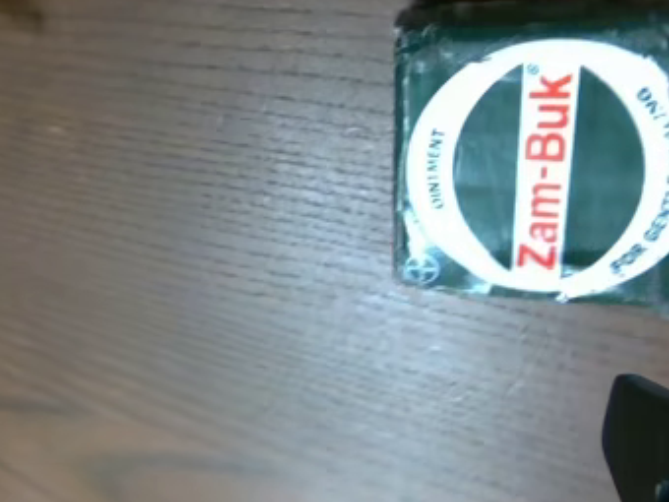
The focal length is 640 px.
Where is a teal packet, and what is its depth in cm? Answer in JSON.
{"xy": [567, 97], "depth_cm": 12.1}
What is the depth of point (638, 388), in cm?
8.7
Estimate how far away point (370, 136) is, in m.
0.165
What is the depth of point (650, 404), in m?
0.084
